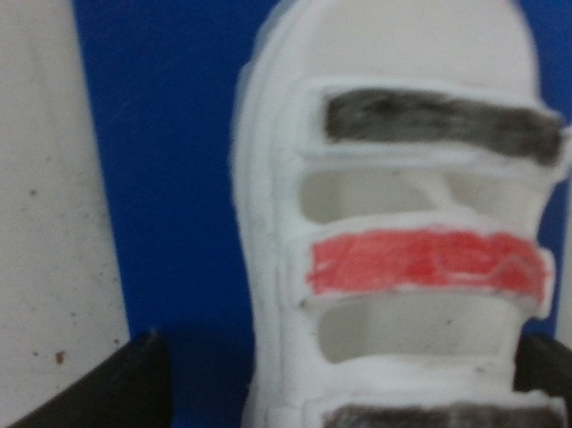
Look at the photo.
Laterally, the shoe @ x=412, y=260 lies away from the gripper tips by 0.4 in to the right.
